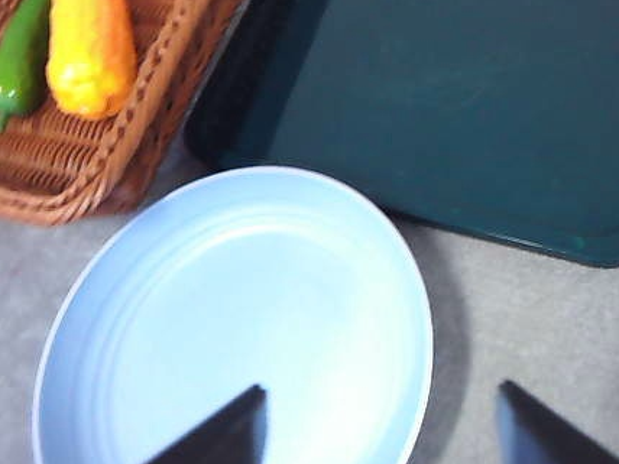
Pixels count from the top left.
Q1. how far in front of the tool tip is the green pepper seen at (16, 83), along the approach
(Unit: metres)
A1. The axial distance from the jaws to the green pepper seen at (16, 83) is 0.303 metres.

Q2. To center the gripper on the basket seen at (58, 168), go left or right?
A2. Compared with the jaws, the basket seen at (58, 168) is off to the left.

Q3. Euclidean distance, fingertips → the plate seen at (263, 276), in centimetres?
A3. Straight-line range from the fingertips to the plate seen at (263, 276): 22.4 centimetres.

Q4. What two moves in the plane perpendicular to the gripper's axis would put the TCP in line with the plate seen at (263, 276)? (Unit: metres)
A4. In the end effector's frame, pointing the fingers straight at the plate seen at (263, 276) calls for a shift of 0.061 metres left and 0.065 metres down.

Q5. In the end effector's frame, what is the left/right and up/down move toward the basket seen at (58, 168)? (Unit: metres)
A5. The in-plane displacement from the gripper axis to the basket seen at (58, 168) amounts to 0.194 metres left and 0.027 metres down.

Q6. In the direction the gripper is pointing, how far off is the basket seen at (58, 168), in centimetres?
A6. In the pointing direction, the distance still to close between the jaws and the basket seen at (58, 168) is 28.1 centimetres.

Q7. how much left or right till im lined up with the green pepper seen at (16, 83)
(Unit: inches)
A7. Laterally, the green pepper seen at (16, 83) lies away from the gripper tips by 8.7 inches left.

